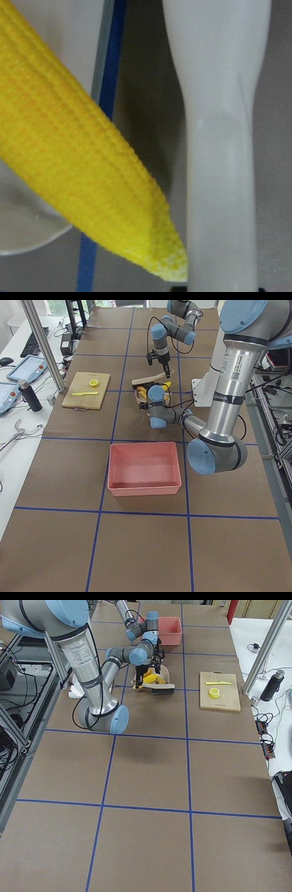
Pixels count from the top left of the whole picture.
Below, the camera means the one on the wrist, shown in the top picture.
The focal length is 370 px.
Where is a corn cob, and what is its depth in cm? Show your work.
Location: (42, 125)
Opposite edges: (6, 163), (86, 94)
Size in pixels = √((86 − 6)² + (163 − 94)²) = 106 px
Actual size ≈ 4.5 cm
Depth = focal length × actual size / size in pixels = 370 × 4.5 / 106 = 15.7 cm
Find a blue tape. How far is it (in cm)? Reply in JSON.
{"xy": [86, 269], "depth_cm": 23.2}
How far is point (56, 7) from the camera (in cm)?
18.9
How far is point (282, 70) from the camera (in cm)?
19.8
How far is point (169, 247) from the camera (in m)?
0.175
